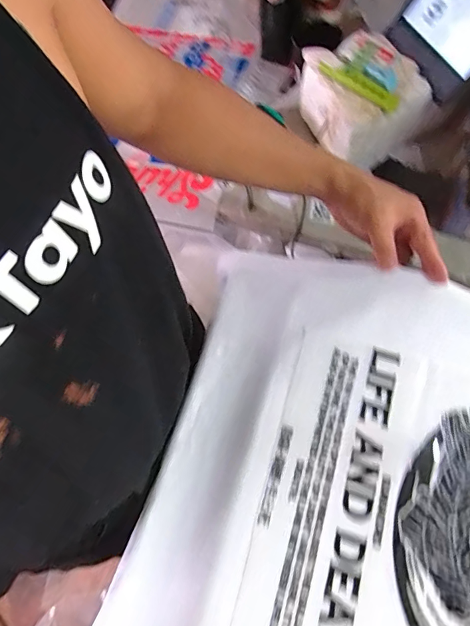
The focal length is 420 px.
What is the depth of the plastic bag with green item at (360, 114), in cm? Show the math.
Edges: (306, 49), (401, 144)
True size ≈ 20.9 cm
Size in the image = √((401 − 306)² + (144 − 49)²) = 134 px
Depth = focal length × true size ÷ size in the image = 420 × 20.9 ÷ 134 = 65.5 cm
